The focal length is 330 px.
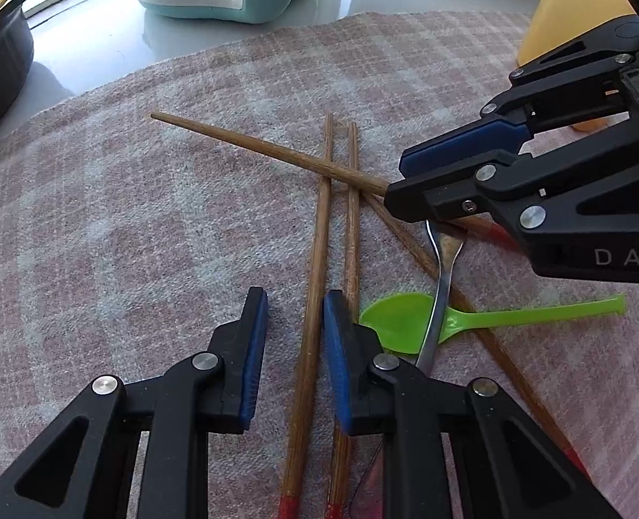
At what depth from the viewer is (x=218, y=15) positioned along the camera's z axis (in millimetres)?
177

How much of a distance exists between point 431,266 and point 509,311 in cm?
4.3

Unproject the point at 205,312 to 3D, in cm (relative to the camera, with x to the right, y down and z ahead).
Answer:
(-4.5, 2.2, 12.5)

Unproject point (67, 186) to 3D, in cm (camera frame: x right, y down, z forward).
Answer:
(-13.3, -3.5, 13.3)

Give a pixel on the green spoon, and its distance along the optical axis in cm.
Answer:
[451,321], 12.7 cm

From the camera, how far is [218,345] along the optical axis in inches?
3.53

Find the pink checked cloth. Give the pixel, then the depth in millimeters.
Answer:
[78, 221], 129 millimeters

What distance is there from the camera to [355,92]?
16.9 centimetres

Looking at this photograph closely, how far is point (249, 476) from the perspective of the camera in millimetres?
106

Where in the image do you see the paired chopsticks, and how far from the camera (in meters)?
[316, 306], 0.129 meters

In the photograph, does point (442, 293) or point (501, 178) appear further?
point (442, 293)

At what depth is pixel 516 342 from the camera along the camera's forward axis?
13.3 centimetres

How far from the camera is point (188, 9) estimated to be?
17.2 cm

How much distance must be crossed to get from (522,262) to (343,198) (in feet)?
0.325

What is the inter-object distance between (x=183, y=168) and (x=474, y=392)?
0.485 feet

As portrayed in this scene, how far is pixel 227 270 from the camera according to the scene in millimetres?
131

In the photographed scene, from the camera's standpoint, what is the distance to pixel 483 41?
0.211 metres

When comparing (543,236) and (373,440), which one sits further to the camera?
(373,440)

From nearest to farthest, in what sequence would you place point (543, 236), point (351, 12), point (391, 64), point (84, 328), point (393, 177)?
point (543, 236) → point (84, 328) → point (393, 177) → point (391, 64) → point (351, 12)

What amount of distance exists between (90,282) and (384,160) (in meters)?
0.152
